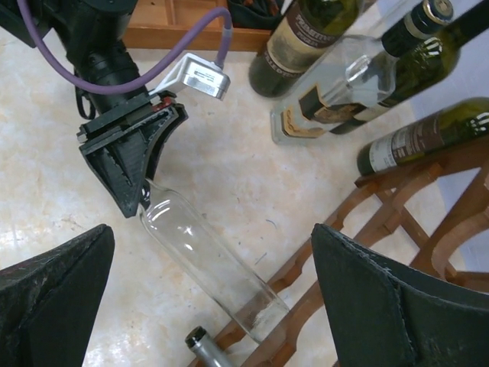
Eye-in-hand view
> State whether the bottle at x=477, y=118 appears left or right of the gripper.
Right
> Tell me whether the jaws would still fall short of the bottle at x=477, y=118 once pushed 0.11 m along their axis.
Yes
